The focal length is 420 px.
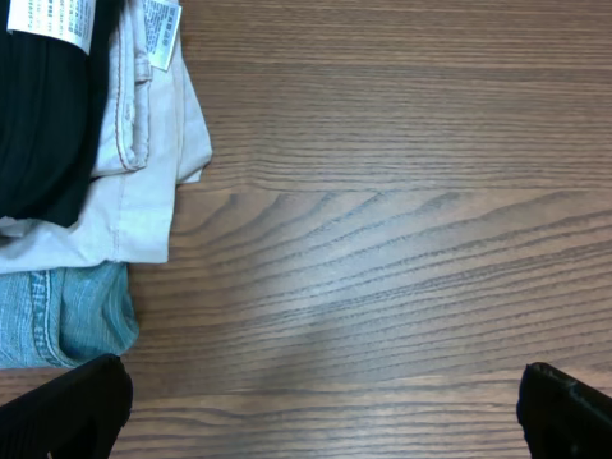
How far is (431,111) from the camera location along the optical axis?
0.934 ft

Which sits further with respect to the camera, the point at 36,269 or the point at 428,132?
the point at 428,132

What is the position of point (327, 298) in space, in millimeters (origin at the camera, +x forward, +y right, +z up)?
(260, 14, -43)

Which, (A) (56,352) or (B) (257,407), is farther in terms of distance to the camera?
(B) (257,407)

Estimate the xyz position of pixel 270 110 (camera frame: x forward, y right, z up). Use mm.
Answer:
(276, -23, 78)

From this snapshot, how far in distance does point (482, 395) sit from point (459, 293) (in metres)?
0.066

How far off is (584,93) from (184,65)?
0.932 feet

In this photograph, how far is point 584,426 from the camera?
0.070 metres

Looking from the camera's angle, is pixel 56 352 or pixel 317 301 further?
pixel 317 301

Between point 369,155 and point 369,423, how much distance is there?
0.558 feet

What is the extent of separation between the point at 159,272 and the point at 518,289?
0.231 metres

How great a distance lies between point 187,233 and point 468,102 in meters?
0.211

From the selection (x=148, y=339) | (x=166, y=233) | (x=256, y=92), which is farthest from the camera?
(x=256, y=92)

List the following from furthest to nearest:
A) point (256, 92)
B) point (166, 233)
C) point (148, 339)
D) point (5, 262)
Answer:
point (256, 92), point (148, 339), point (166, 233), point (5, 262)

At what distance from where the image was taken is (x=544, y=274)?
27.3 centimetres

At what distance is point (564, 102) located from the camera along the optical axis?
11.58 inches

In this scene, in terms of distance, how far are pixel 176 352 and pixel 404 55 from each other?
247mm

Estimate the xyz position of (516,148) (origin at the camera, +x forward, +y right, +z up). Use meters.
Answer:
(0.285, 0.149, 0.057)

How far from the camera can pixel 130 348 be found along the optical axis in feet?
0.809

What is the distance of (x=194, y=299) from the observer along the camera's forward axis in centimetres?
25.4

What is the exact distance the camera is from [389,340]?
25.9cm

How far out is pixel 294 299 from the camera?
0.258 m

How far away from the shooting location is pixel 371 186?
273mm
